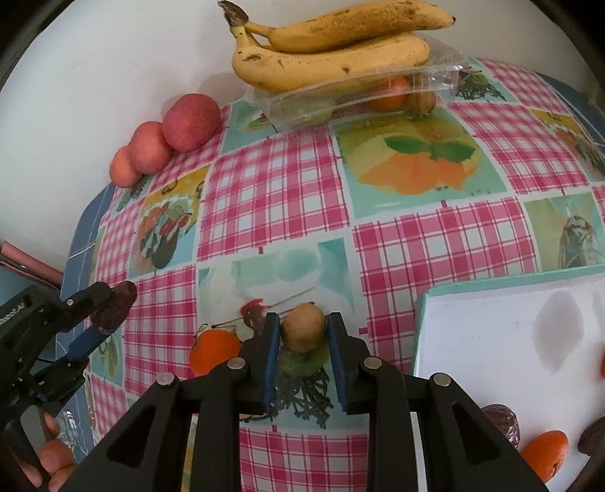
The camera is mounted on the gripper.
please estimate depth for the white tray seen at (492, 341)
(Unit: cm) ~9.2 cm
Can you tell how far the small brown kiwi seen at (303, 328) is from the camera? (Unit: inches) ~4.4 in
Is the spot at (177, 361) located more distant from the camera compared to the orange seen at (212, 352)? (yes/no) yes
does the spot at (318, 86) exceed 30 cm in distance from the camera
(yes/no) no
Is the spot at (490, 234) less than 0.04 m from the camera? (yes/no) no
